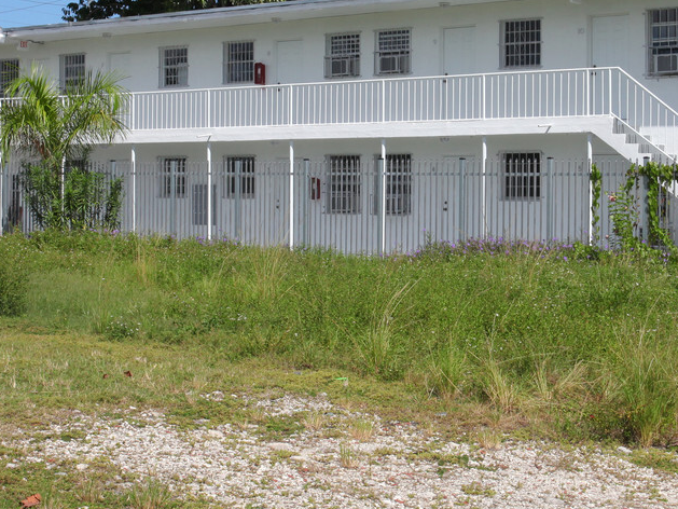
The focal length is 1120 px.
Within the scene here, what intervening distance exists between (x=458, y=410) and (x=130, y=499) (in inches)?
123

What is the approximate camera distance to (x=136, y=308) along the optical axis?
13.2 metres

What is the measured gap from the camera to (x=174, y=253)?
62.0 ft

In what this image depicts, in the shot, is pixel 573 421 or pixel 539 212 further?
pixel 539 212

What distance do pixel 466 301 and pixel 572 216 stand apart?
29.1ft

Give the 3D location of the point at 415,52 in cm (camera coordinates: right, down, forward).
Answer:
(163, -430, 2359)

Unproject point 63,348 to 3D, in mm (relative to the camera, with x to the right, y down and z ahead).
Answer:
(-2705, 917, 11308)

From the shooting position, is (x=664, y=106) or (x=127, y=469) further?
(x=664, y=106)

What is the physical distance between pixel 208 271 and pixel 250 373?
588 centimetres

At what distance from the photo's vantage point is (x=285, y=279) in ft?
44.6

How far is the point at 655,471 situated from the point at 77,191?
1885 centimetres

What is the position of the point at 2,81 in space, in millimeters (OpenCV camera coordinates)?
(-8852, -4578, 29914)

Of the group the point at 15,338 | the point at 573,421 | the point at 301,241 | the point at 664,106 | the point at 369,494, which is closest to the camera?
the point at 369,494

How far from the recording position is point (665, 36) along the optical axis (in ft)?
66.7

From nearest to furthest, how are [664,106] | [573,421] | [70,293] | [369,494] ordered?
[369,494]
[573,421]
[70,293]
[664,106]

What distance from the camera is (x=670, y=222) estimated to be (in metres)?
17.6

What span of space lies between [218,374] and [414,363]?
5.52 ft

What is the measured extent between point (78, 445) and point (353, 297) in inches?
193

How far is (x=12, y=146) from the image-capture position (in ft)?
79.2

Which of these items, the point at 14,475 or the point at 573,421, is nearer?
the point at 14,475

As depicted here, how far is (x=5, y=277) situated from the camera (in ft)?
45.6

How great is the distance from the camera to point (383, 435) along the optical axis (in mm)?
7890

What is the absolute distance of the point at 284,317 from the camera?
1173 cm
